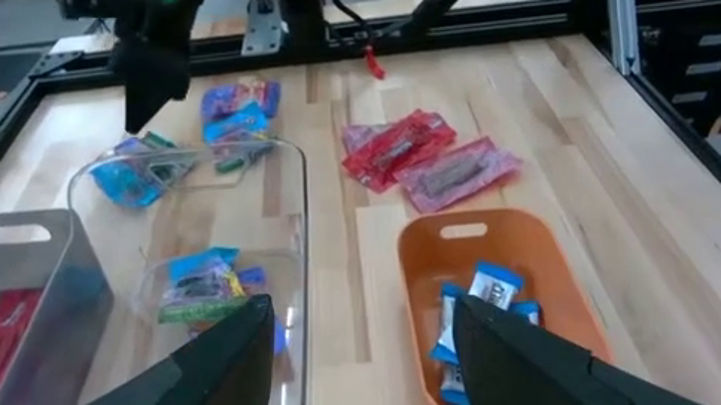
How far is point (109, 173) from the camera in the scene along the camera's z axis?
0.46 meters

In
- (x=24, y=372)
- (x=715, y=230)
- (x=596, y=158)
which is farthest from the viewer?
(x=596, y=158)

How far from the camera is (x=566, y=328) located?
0.31 metres

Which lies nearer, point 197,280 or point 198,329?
point 198,329

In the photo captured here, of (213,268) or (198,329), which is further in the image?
(213,268)

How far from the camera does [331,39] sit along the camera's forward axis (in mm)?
650

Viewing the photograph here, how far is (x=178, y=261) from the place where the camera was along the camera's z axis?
39.5 cm

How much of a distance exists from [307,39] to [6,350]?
0.48 meters

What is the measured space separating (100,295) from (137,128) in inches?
6.60

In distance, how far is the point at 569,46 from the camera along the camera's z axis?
0.64m

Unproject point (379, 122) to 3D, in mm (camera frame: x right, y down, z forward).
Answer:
(19, -87, 541)

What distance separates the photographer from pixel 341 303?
14.50 inches

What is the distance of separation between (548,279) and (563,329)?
0.116 ft

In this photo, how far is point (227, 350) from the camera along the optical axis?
74 millimetres

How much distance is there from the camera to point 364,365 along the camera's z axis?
0.33 metres

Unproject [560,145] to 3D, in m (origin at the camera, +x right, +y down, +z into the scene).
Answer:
(0.195, -0.056, 0.495)

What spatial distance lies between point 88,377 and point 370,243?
240mm

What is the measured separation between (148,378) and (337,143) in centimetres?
46.1

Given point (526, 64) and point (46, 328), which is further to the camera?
point (526, 64)

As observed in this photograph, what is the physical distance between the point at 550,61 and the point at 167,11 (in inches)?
17.65

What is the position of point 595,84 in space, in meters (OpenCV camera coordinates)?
(0.262, -0.132, 0.572)

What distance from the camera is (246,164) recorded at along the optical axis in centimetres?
49.9

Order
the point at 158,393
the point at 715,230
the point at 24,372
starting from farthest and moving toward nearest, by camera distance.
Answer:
the point at 715,230, the point at 24,372, the point at 158,393
